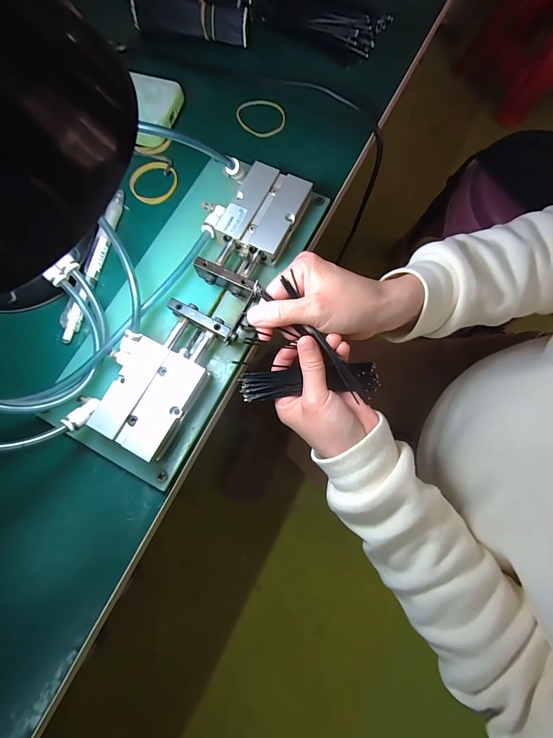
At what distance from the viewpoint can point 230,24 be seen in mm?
310

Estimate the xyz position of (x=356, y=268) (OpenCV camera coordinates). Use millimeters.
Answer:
(279, -352, 1045)

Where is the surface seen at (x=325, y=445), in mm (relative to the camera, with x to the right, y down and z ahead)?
(37, 58, 227)

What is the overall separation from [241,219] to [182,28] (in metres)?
0.26

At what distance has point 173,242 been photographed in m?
0.25

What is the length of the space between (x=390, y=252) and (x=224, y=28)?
85.6 centimetres

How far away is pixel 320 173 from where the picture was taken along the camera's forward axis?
11.27 inches

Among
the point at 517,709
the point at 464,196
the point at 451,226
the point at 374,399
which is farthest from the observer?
the point at 451,226

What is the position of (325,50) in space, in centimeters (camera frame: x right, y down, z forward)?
(5.2, -33.9, 31.8)

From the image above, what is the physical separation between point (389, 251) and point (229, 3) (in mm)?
852

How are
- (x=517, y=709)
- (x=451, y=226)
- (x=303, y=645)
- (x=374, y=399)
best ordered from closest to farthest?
(x=517, y=709)
(x=374, y=399)
(x=451, y=226)
(x=303, y=645)

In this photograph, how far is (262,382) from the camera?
251 mm

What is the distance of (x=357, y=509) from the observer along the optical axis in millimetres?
219

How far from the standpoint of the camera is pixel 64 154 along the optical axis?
0.10 m

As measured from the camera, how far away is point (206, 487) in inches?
38.68

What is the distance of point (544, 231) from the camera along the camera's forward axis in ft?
0.81

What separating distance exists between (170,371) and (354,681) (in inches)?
57.91

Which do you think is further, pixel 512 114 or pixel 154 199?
pixel 512 114

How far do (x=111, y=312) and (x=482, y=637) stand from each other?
36.3 centimetres

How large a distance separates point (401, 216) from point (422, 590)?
1.55 metres

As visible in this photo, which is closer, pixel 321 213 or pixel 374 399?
pixel 321 213

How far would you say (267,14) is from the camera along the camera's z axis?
1.061 feet

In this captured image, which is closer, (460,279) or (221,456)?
(460,279)
